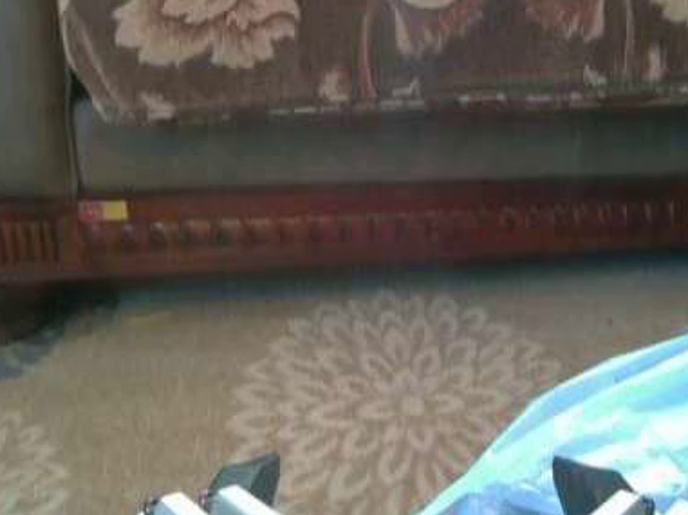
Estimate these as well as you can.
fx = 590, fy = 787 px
Measured in 3D, the distance from the point at column 233, row 335 to the point at column 288, row 6 is 0.366 metres.
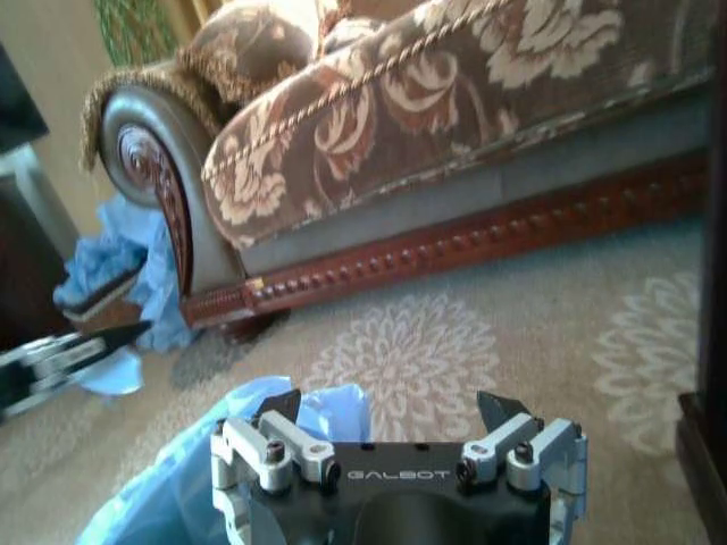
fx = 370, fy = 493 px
Measured in 3D, the distance from the point at column 474, row 308 to the point at column 23, row 299 is 2.184 metres.
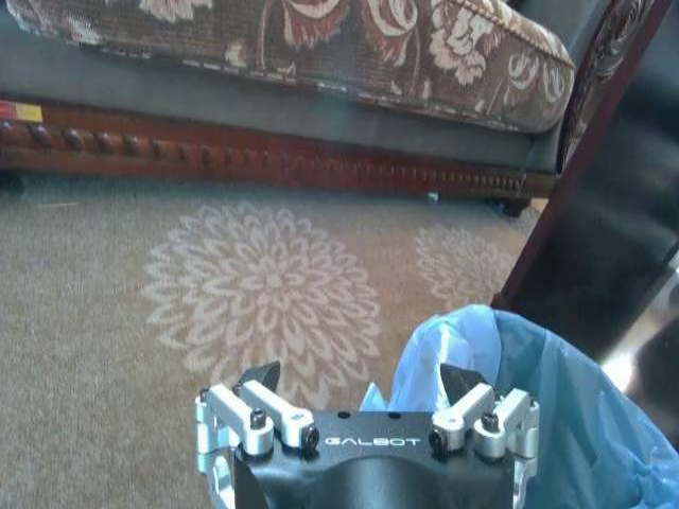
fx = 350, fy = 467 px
Measured in 3D, the distance from the point at column 160, row 210 to the point at column 543, row 54 is 0.990 metres.
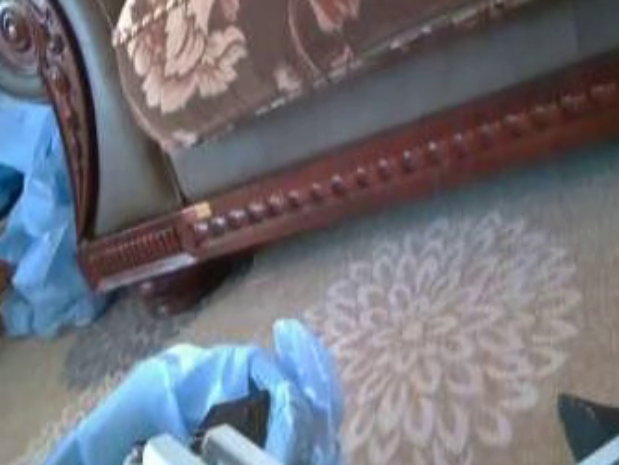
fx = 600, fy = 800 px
Measured in 3D, the distance from the point at column 21, row 150 to the point at column 451, row 100 is 1.079 metres.
